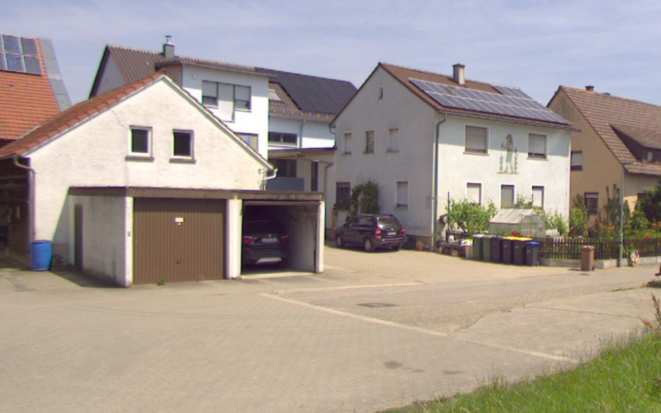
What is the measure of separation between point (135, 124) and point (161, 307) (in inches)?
439

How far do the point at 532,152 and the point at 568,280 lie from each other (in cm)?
1708

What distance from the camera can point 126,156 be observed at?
23750 millimetres

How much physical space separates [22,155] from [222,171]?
6.48m

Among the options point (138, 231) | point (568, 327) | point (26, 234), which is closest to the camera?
point (568, 327)

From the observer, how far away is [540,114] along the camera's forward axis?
35.5 metres

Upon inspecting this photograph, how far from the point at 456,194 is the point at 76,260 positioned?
17.5m

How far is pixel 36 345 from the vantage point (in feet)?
33.6

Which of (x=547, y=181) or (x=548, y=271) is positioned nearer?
(x=548, y=271)

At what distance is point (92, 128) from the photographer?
23.2 m

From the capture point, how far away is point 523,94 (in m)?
38.7

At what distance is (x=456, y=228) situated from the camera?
106ft

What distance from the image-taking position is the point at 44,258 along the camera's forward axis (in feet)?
72.0

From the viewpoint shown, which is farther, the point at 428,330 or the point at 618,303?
the point at 618,303

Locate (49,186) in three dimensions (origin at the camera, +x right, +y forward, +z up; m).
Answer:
(-8.82, 22.58, 0.61)

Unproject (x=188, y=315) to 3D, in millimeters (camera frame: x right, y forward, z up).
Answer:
(-2639, 13120, -2007)

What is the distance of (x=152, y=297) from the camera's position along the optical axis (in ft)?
52.3

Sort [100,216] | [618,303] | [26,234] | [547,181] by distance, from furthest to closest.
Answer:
1. [547,181]
2. [26,234]
3. [100,216]
4. [618,303]

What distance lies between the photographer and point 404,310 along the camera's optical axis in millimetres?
13891

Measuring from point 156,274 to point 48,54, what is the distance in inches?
956

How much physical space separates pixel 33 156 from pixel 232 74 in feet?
57.5

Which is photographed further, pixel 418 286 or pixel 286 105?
pixel 286 105

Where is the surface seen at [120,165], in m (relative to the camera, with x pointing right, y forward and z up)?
(-6.98, 23.72, 1.34)
